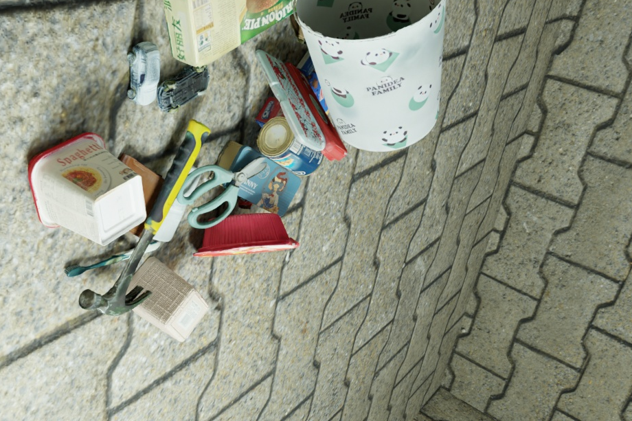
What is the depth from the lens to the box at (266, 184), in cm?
113.8
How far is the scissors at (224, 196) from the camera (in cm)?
106.3
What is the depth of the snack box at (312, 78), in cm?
124.7
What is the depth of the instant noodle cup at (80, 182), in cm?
82.2
